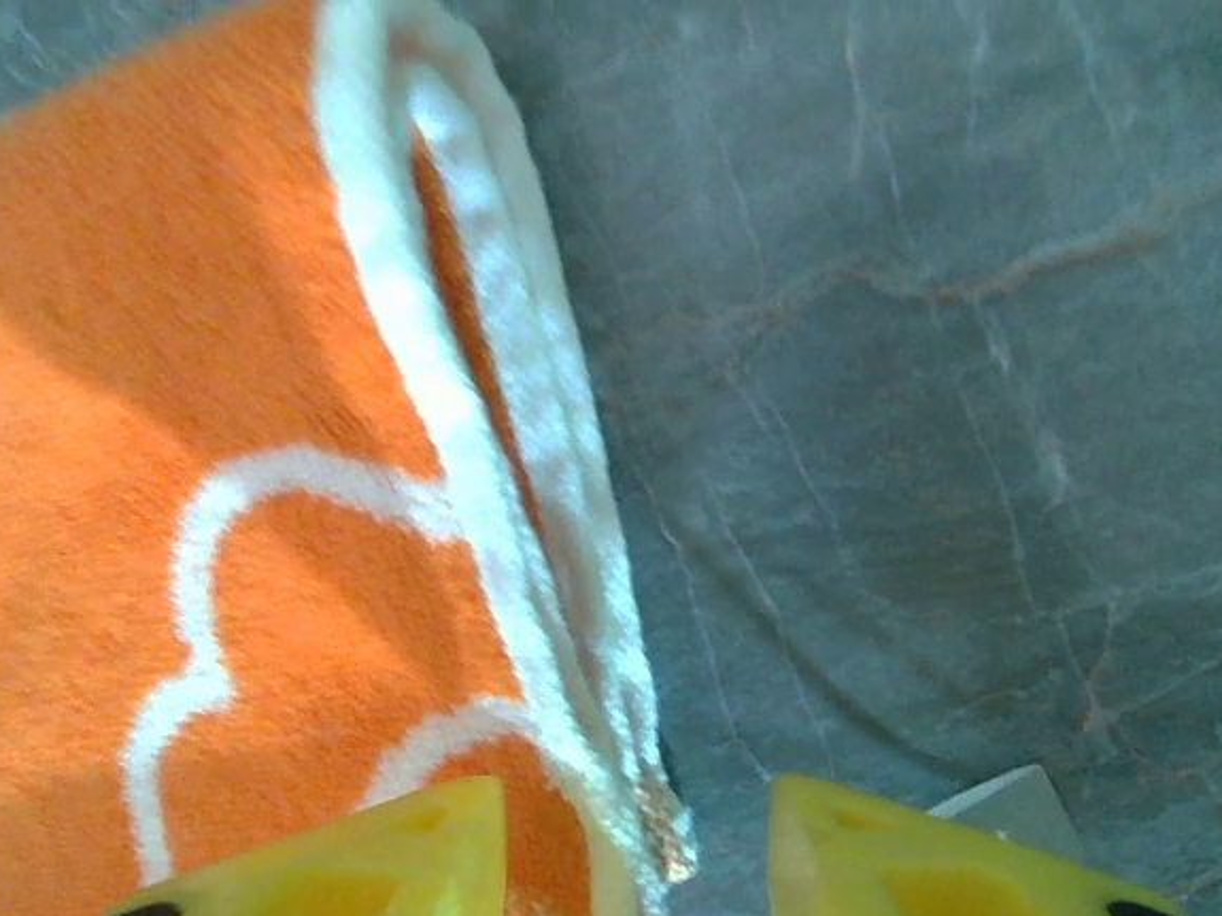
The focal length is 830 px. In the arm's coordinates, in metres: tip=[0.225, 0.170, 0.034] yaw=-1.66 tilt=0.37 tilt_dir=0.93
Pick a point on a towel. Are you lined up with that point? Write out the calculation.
Towel: pixel (290, 572)
Where the gripper would land: (686, 726)
Offset right in the picture ≈ -0.047 m
Offset up in the picture ≈ 0.022 m
Picture right, in the arm's axes = (cos(yaw), sin(yaw)) = (cos(-1.66), sin(-1.66)) = (-0.089, -0.996)
Picture up, in the arm's axes = (-sin(yaw), cos(yaw)) = (0.996, -0.089)
Move = offset right × picture right + offset up × picture up = -0.047 × (-0.089, -0.996) + 0.022 × (0.996, -0.089) = (0.026, 0.045) m
New position = tip + move = (0.225, 0.170) + (0.026, 0.045) = (0.251, 0.215) m
Distance to move = √(0.026² + 0.045²) = 0.052 m
Lined up (within 0.02 m)? 0.052 ≥ 0.02, so no
